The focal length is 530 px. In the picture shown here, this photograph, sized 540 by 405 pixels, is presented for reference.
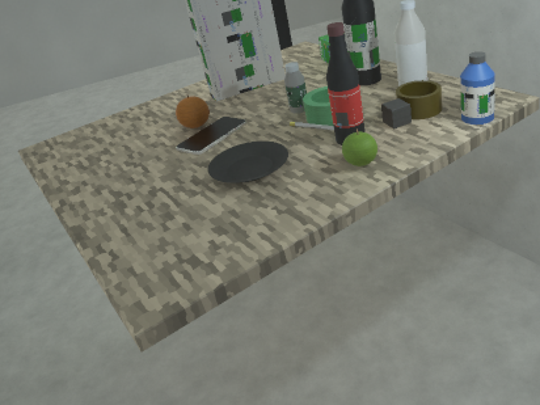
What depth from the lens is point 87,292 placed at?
1837mm

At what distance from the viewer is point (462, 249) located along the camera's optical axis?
1625mm

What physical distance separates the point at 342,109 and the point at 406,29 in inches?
10.15

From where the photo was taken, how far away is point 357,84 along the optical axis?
37.89 inches

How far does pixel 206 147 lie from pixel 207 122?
149 mm

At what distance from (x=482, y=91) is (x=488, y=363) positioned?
0.694 metres

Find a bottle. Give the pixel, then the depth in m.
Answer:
(477, 91), 0.951 m

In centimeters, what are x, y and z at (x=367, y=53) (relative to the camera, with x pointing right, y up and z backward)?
(22.8, 35.1, -121.1)

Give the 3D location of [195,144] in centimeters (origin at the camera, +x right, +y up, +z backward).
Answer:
(-15.8, 12.4, -114.1)

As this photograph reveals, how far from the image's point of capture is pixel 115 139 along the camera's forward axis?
127.0 centimetres

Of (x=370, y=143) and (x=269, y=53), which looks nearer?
(x=370, y=143)

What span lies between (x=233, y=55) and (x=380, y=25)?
552mm

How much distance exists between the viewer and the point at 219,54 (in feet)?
4.261

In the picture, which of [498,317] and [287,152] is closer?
[287,152]

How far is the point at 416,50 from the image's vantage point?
108.9 cm

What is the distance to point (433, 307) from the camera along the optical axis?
1.461 metres

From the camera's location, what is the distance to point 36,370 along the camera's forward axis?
5.220ft

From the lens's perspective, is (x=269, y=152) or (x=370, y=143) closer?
(x=370, y=143)
